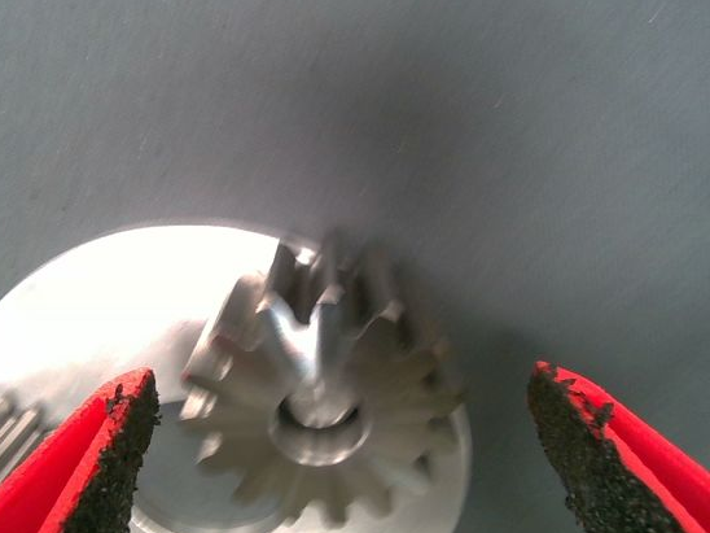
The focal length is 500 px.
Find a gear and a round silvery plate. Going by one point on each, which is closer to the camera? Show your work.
Gear: pixel (316, 400), depth ≈ 8.6 cm
Round silvery plate: pixel (127, 300), depth ≈ 11.2 cm
Depths: 8.6 < 11.2
Answer: gear
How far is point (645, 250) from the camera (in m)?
0.11
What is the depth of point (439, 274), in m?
0.12
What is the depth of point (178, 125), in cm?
10.6
